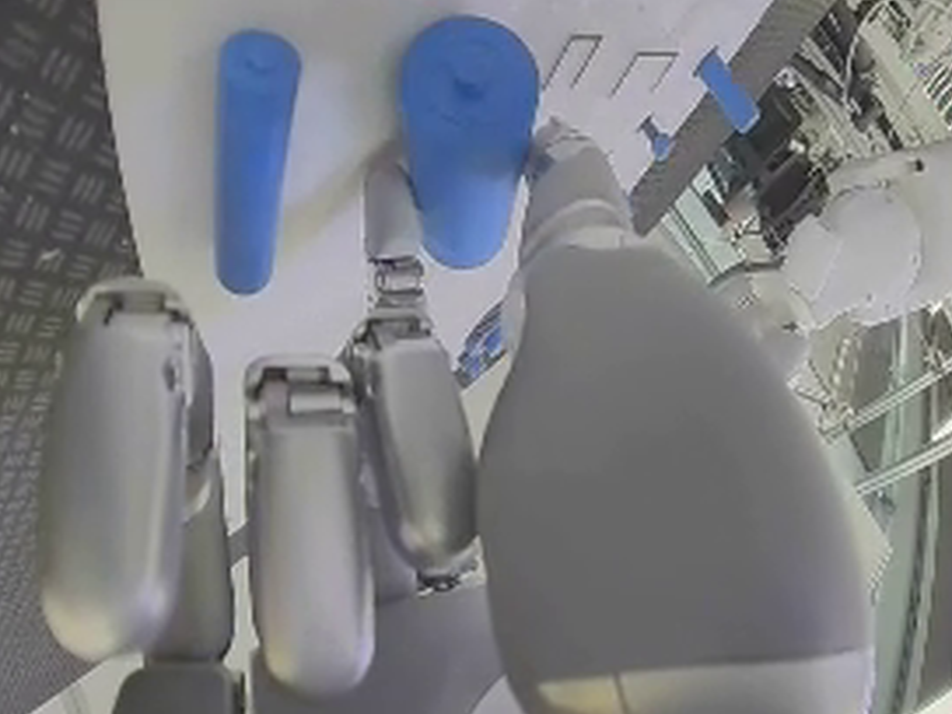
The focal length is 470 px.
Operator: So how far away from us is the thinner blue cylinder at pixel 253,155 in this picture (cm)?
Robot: 8
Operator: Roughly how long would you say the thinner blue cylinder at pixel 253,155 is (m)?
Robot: 0.05
